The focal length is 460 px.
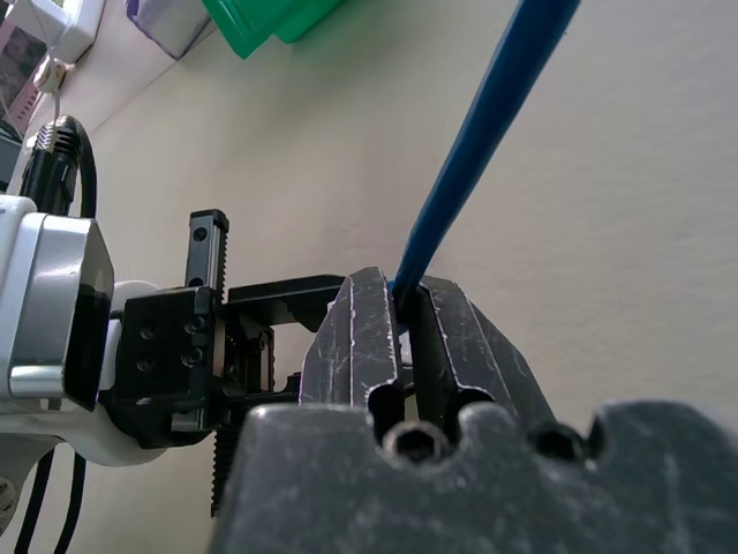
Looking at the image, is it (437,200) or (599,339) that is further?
(599,339)

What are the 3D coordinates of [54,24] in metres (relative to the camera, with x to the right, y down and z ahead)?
(-0.397, -0.315, 0.558)

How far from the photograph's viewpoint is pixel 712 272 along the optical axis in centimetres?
11.2

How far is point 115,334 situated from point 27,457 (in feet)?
0.234

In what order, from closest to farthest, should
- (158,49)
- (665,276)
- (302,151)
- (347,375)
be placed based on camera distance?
(347,375), (665,276), (302,151), (158,49)

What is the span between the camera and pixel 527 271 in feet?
0.468

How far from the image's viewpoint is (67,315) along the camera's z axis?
3.84 inches

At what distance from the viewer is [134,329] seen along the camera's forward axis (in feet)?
0.456

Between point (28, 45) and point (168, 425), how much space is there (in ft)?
3.307

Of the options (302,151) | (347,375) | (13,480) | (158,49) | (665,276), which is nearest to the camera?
(347,375)

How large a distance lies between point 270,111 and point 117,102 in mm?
289

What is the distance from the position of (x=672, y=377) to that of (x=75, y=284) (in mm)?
144

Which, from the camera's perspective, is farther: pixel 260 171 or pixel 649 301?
pixel 260 171

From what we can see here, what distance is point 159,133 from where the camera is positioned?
36.4 centimetres

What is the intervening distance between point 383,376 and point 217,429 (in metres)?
0.102

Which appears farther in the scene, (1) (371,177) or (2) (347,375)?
(1) (371,177)

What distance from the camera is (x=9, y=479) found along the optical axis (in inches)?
6.38

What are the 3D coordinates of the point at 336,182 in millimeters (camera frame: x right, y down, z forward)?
(-15, -43, 213)

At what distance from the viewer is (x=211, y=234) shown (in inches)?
6.65

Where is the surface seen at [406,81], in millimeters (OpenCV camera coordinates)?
(17, -88, 205)

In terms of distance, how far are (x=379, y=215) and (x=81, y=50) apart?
0.616 m

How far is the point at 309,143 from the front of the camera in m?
0.235

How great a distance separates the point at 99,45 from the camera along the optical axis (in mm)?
561
